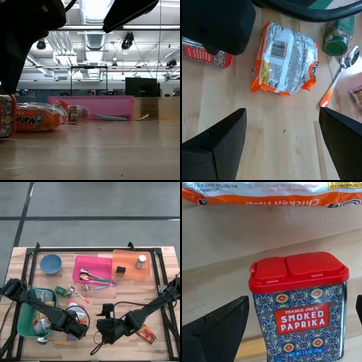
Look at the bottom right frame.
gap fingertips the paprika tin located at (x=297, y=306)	0.2 inches
